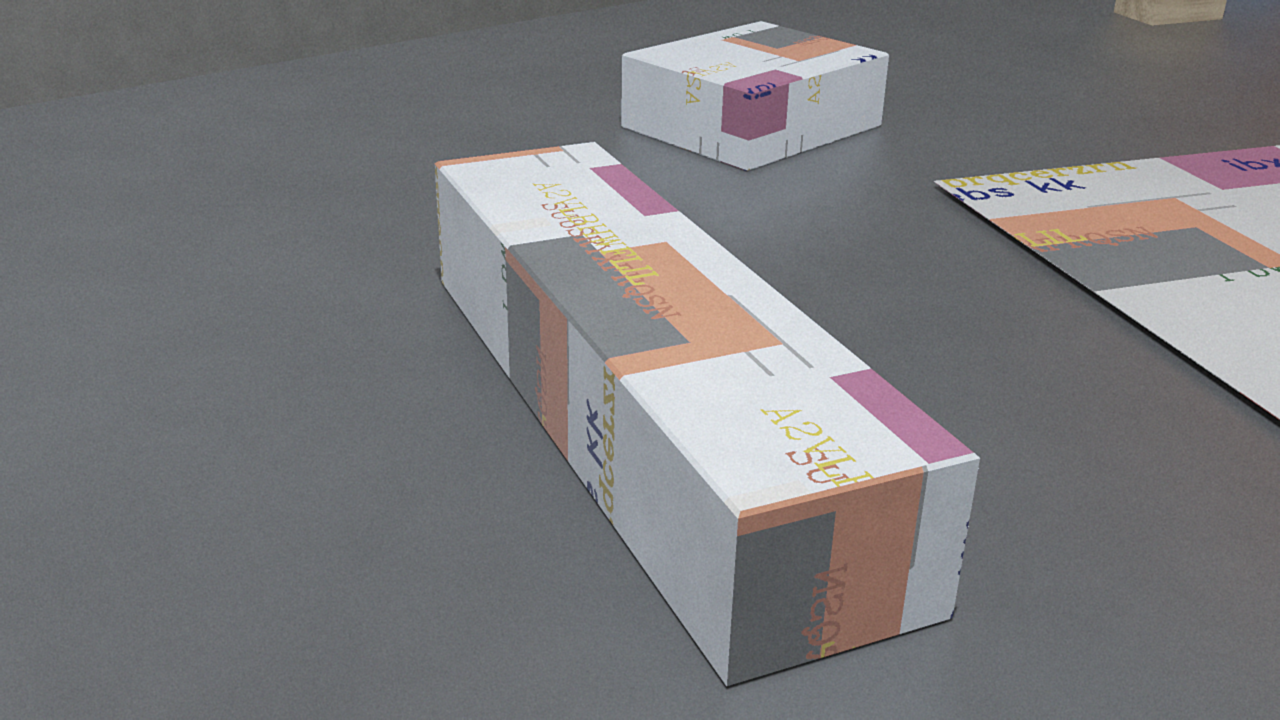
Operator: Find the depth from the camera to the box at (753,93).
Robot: 437 millimetres
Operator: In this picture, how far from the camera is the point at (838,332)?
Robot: 342 millimetres
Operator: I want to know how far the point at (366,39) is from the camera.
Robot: 2507 millimetres
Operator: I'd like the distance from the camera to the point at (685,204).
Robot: 422 millimetres
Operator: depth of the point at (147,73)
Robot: 2249 millimetres
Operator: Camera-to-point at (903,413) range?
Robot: 233 millimetres
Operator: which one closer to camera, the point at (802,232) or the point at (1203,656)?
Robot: The point at (1203,656)
